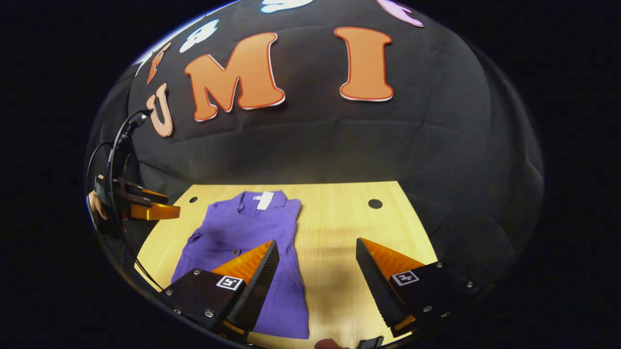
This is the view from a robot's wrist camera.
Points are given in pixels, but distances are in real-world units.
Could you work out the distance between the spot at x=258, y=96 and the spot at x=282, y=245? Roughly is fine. 47 centimetres
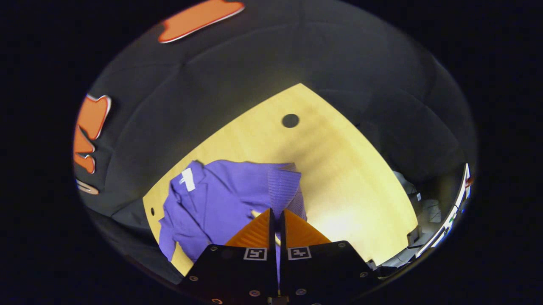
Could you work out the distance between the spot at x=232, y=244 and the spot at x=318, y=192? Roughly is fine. 27 centimetres
